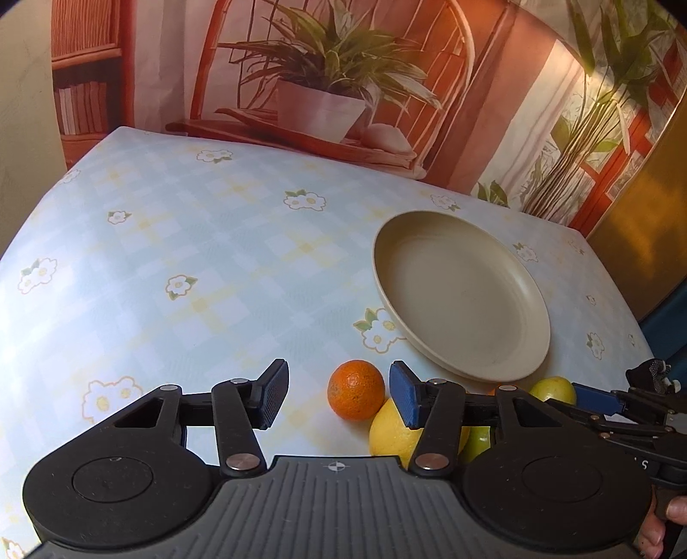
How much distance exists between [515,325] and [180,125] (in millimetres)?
577

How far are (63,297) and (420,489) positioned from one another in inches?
10.77

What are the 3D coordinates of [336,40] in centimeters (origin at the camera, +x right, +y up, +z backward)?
(-0.1, 35.8, -35.9)

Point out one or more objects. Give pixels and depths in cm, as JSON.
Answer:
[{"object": "small orange", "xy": [356, 390], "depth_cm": 18.0}, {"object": "empty plate", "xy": [461, 293], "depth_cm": 29.8}]

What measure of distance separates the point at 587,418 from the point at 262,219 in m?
0.321

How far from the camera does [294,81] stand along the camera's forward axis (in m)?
0.411

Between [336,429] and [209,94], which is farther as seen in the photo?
[209,94]

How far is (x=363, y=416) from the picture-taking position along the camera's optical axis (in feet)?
0.603

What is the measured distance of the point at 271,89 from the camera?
42.2 centimetres

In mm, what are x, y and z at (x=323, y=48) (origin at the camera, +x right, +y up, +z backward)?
(-20, 350, -369)

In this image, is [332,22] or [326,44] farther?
[326,44]

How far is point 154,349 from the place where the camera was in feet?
0.629

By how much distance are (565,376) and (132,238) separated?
0.449m

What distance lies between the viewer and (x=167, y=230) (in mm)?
260

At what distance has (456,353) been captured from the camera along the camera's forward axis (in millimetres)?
250

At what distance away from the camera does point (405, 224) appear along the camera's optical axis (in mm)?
314

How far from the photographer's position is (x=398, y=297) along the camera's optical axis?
270 millimetres

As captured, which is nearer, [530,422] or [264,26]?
[530,422]
